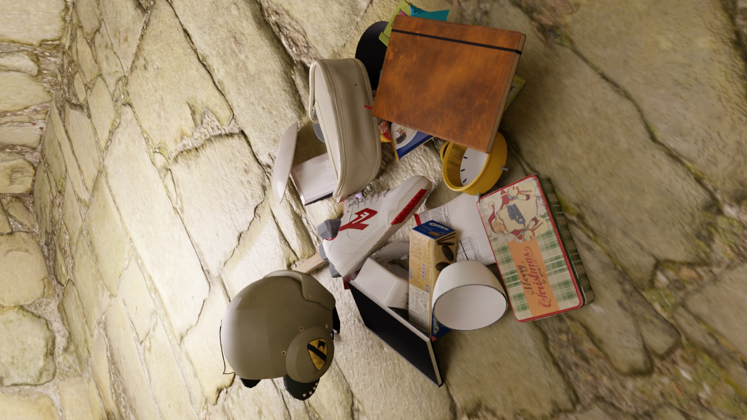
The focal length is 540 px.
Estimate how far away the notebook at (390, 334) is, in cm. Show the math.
Opposite edges: (350, 282), (442, 384)
Physical size ≈ 25.0 cm
Size in the image = √((442 - 350)² + (384 - 282)²) = 137 px
Distance from the camera = focal length × physical size / size in the image = 540 × 25.0 / 137 = 98.5 cm
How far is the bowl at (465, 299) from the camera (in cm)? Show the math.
Opposite edges: (432, 298), (506, 298)
Physical size ≈ 11.7 cm
Size in the image = 506 - 432 = 74 px
Distance from the camera = focal length × physical size / size in the image = 540 × 11.7 / 74 = 85.4 cm
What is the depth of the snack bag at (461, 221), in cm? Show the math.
Opposite edges: (467, 193), (485, 265)
Physical size ≈ 12.6 cm
Size in the image = √((485 - 467)² + (265 - 193)²) = 74 px
Distance from the camera = focal length × physical size / size in the image = 540 × 12.6 / 74 = 91.9 cm
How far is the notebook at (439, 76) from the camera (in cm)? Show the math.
Opposite edges: (383, 58), (508, 95)
Physical size ≈ 19.2 cm
Size in the image = √((508 - 383)² + (95 - 58)²) = 130 px
Distance from the camera = focal length × physical size / size in the image = 540 × 19.2 / 130 = 79.8 cm
